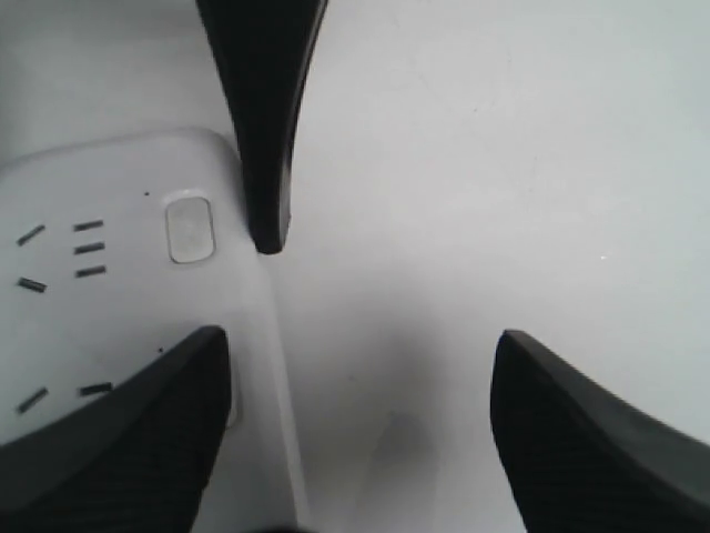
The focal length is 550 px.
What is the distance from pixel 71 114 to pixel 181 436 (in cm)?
13.7

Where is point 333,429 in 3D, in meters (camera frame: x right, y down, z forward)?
(-0.006, 0.051, 0.152)

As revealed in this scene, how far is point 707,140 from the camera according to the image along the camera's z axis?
7.15 inches

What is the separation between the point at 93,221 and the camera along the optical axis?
0.470 ft

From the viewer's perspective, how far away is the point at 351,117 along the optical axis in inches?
7.29

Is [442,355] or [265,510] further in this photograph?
[442,355]

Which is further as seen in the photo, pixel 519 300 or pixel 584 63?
pixel 584 63

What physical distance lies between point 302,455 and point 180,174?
0.08m

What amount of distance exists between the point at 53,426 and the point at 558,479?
0.08 meters

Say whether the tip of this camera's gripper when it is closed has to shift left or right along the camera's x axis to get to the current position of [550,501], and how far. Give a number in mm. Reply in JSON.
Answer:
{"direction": "right", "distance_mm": 31}

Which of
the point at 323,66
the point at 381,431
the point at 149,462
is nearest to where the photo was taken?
the point at 149,462

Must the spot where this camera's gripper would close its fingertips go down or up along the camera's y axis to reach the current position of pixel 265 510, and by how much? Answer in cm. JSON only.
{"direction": "down", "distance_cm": 2.5}

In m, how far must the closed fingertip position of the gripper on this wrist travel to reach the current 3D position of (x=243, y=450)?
0.03

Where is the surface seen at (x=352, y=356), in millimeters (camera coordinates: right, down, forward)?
(-1, 32, 159)

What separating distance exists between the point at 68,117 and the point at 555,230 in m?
0.16

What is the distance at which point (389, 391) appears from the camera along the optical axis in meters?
0.16

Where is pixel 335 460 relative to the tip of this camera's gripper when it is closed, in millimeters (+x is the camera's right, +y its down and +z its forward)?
(-7, 25, 30)

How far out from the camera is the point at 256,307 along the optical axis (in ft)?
0.46

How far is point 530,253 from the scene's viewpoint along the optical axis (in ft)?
0.55

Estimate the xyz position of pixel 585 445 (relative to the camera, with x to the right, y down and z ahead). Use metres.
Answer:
(0.033, 0.028, 0.078)

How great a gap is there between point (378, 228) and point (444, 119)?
4.5 centimetres

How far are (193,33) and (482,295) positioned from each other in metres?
0.14

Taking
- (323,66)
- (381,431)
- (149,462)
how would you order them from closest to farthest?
(149,462), (381,431), (323,66)

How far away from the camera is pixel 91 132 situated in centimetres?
18.3

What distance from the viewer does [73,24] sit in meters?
0.20

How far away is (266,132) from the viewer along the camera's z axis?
0.12m

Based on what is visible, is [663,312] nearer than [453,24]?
Yes
